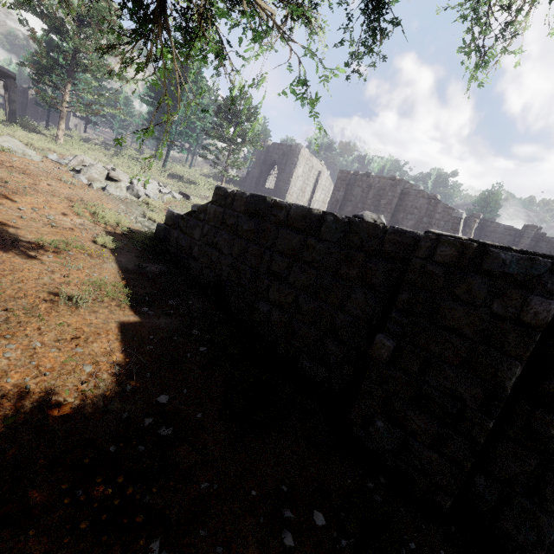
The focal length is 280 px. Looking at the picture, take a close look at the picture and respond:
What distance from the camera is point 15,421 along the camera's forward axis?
8.13 feet

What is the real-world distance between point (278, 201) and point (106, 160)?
52.6 ft

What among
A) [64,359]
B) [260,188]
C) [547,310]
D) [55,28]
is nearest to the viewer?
[547,310]

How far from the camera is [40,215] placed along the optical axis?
623 centimetres

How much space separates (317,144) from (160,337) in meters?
3.84

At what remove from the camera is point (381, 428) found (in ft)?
11.4

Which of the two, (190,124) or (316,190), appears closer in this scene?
(190,124)

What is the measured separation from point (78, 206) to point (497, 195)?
163 feet

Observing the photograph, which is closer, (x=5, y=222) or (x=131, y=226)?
(x=5, y=222)

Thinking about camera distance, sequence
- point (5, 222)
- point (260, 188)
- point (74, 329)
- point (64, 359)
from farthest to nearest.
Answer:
point (260, 188), point (5, 222), point (74, 329), point (64, 359)

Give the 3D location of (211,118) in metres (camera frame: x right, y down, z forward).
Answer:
(-8.95, -21.75, 37.94)

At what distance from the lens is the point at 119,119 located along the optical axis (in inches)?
1751

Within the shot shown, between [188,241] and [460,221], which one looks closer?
[188,241]

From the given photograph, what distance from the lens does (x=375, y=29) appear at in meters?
2.90

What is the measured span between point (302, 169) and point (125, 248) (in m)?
26.0

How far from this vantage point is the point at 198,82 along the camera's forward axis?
25797mm

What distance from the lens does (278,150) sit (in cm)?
3023

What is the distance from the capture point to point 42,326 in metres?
3.53

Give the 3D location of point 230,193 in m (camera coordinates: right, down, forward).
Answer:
(-1.01, -1.82, 6.02)

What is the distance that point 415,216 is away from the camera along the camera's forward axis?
22203mm

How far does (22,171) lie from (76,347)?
773 centimetres

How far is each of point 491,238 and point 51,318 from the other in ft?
109

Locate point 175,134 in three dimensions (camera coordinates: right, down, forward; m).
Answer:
(-9.66, -13.53, 26.31)
